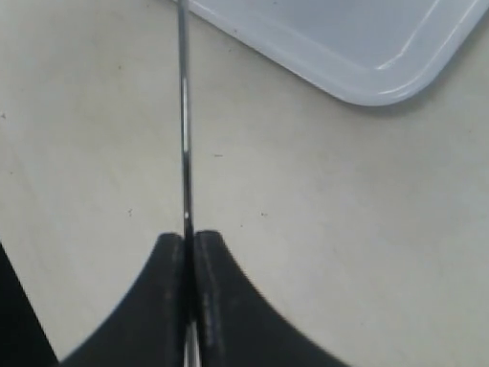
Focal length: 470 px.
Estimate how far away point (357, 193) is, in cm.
23.5
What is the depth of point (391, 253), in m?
0.23
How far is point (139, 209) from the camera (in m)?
0.28
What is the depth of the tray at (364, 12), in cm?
21.6
